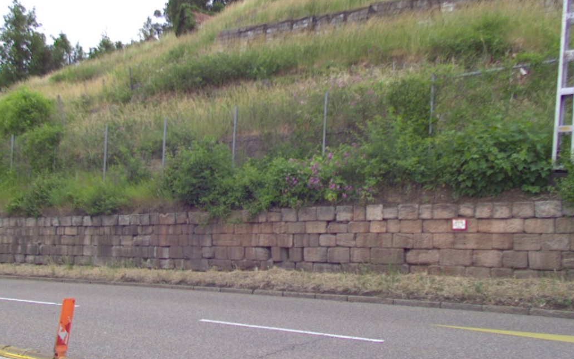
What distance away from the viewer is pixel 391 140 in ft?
39.4

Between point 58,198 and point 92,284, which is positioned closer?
point 92,284

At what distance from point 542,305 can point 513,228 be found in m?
1.49

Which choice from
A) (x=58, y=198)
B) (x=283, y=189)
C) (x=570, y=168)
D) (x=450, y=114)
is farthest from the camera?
(x=58, y=198)

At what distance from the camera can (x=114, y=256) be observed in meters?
15.0

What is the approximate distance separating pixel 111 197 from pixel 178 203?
246 cm

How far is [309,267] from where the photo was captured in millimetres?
12050

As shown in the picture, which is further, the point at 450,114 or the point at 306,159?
the point at 450,114

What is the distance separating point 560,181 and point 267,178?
5937mm

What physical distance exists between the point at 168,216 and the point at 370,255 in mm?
5384

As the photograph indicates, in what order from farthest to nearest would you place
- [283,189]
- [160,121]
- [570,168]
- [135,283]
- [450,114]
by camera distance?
[160,121] → [450,114] → [135,283] → [283,189] → [570,168]

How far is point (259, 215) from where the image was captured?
1271cm

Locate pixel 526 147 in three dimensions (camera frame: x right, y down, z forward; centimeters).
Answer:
(419, -53, 1061)

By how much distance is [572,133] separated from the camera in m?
10.7

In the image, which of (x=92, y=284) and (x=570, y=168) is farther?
(x=92, y=284)

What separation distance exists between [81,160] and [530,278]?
14167mm

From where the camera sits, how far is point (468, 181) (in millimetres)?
10741

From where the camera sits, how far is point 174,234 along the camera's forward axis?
13934mm

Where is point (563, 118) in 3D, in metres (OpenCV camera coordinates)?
(5.75, -1.22, 12.74)

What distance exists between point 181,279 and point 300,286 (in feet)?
10.6

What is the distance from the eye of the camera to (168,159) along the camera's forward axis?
50.2 ft

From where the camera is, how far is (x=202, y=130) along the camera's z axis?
17.0m

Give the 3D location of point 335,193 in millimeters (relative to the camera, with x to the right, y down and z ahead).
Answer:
(979, 285, 11796)
